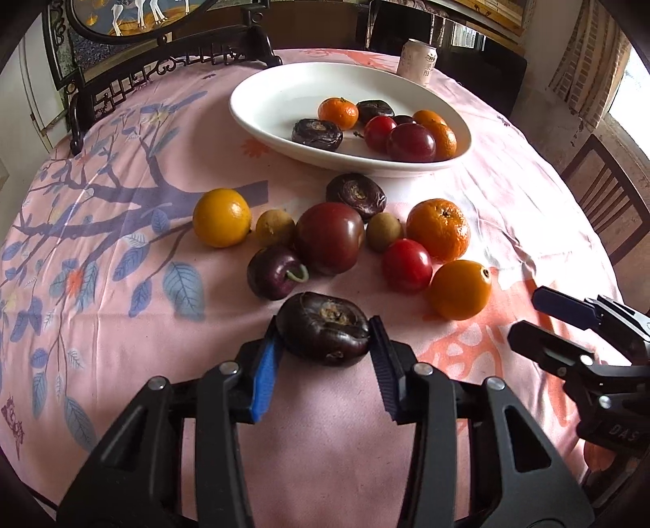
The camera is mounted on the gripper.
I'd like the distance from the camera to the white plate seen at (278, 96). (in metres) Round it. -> 0.25m
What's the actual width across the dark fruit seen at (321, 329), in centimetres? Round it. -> 4cm
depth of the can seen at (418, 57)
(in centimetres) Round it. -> 31cm
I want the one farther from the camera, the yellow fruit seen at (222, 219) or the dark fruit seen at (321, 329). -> the yellow fruit
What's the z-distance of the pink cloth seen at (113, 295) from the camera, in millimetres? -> 122mm
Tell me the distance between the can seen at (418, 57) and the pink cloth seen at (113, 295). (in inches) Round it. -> 20in
